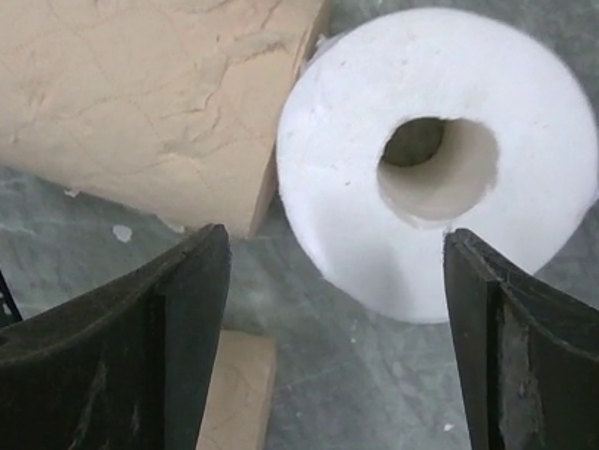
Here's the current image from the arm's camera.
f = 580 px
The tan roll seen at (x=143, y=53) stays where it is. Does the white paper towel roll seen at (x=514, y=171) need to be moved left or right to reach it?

Left.

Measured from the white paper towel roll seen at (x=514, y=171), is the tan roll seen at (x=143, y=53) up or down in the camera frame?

Up.

